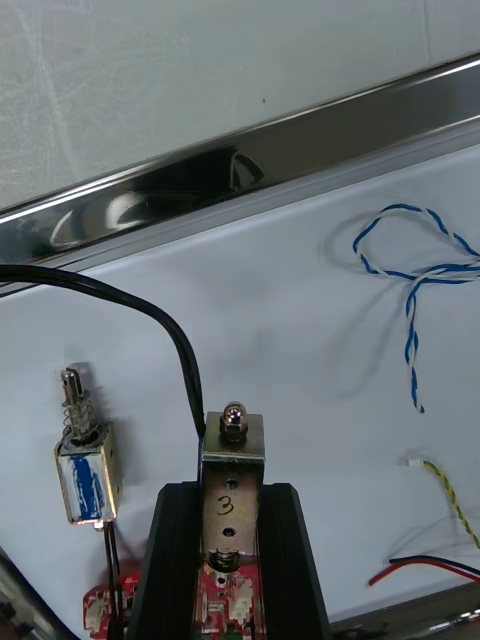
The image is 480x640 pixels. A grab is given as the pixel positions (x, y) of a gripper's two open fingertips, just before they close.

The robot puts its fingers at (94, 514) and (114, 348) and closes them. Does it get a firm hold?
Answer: Yes

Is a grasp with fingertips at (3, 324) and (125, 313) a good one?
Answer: No

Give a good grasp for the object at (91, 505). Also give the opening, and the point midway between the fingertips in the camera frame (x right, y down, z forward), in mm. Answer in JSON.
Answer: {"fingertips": [[27, 440], [146, 431]], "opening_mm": 38, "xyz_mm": [-47, 41, 129]}

